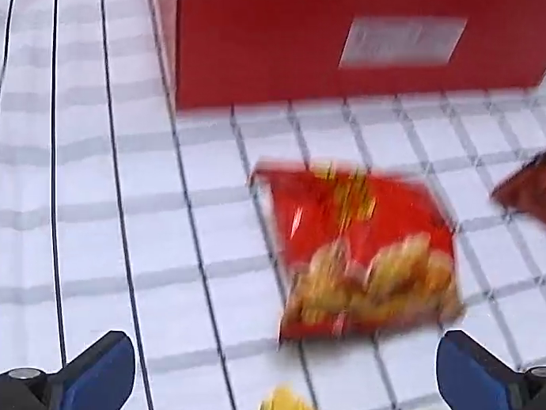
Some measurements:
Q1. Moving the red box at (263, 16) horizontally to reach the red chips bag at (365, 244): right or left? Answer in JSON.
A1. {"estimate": "right"}

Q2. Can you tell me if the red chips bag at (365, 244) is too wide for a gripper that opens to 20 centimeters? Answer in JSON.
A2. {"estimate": false}

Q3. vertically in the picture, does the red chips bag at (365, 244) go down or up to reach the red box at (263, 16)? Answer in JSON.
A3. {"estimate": "up"}

